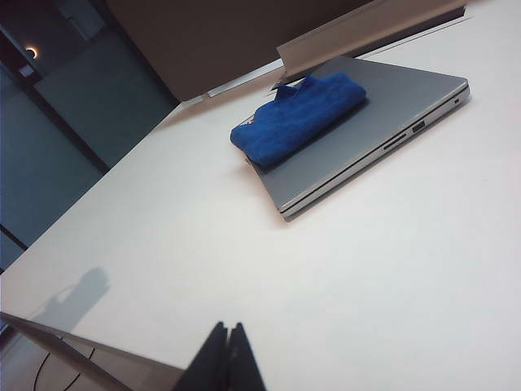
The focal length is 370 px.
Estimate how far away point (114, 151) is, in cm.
329.1
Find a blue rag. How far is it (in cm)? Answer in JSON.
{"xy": [288, 121], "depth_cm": 47.9}
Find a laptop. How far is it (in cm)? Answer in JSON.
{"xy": [408, 98], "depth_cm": 39.6}
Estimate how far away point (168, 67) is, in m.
1.033
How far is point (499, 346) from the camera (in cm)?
19.2
